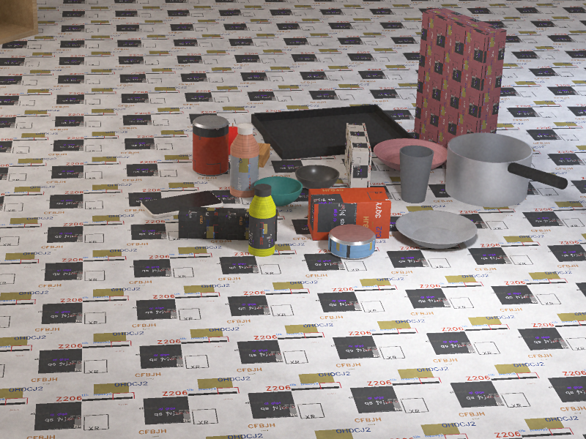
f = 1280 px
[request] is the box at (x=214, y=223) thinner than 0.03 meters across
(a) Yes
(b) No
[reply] b
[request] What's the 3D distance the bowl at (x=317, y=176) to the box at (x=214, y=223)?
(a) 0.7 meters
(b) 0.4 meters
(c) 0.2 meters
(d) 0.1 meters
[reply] b
